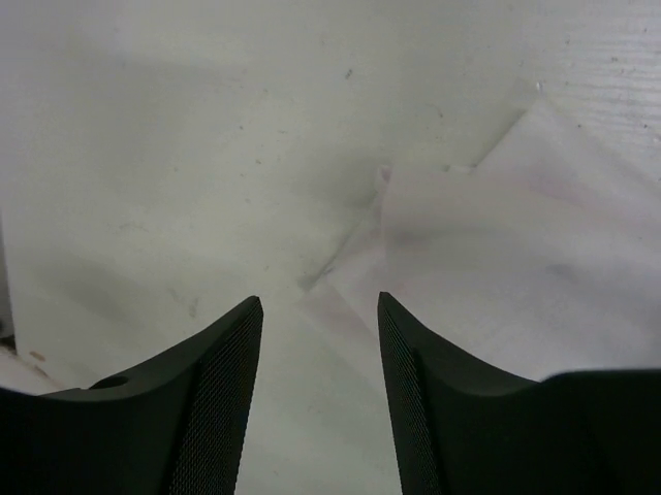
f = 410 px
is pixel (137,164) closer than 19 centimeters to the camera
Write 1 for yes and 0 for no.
0
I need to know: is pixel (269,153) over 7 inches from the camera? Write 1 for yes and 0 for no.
1
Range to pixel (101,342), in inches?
~15.1 inches
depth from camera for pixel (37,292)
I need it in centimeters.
~42.3 centimeters
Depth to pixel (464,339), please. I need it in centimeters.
~21.6 centimeters
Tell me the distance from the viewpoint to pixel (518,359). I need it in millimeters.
~204 millimeters
